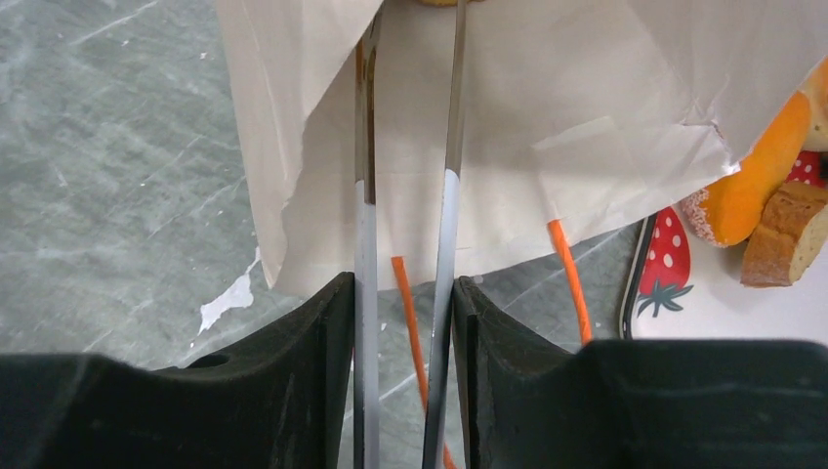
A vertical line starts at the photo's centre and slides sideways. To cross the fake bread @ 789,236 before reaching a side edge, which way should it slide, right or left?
right
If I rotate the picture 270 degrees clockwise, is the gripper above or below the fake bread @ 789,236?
below
